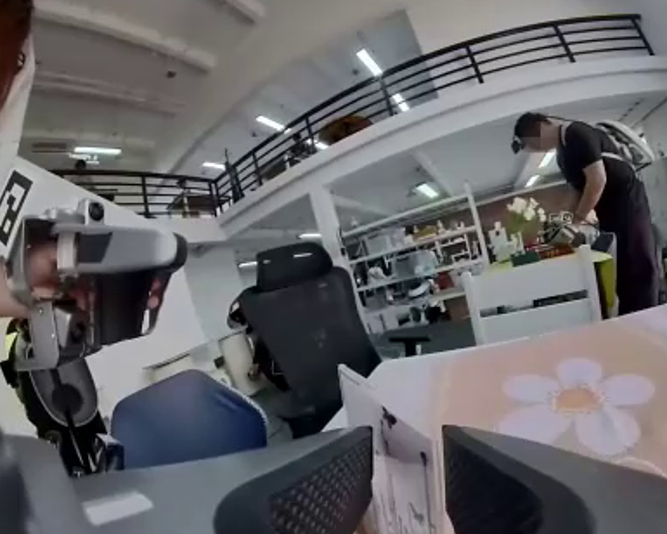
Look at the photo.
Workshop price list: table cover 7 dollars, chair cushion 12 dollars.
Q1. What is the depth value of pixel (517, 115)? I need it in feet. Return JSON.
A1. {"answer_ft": 7.8}

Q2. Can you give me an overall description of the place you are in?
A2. You are in a large, white-walled indoor space with an upper level edged by a black railing. There are chairs, tables and cluttered shelves, and a person in dark clothes is working at a table in the background. Your gripper's jaws are in front, and another gripper-like device is held up on the left.

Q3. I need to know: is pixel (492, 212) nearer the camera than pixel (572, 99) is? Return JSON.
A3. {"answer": false}

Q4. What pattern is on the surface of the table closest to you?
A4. There is a large white flower on the table's surface.

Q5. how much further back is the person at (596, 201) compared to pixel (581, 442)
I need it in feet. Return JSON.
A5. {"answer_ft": 2.7}

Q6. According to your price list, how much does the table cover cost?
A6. The table cover costs 7 dollars.

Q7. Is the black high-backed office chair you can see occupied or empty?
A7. The black office chair is empty.

